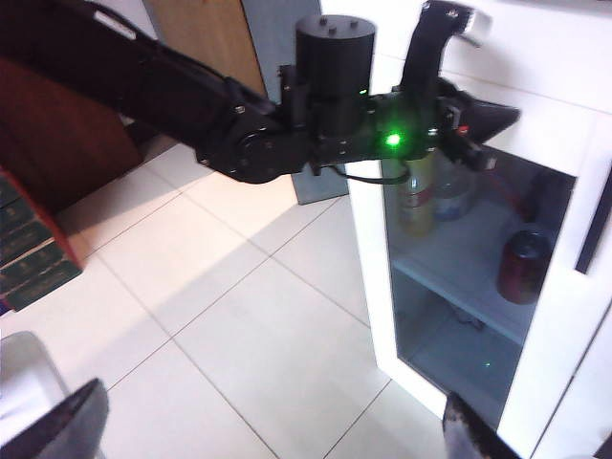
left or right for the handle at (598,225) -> right
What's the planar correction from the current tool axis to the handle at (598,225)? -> right by 27.6 centimetres and down by 13.3 centimetres
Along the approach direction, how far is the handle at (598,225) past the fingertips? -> 30.0 centimetres
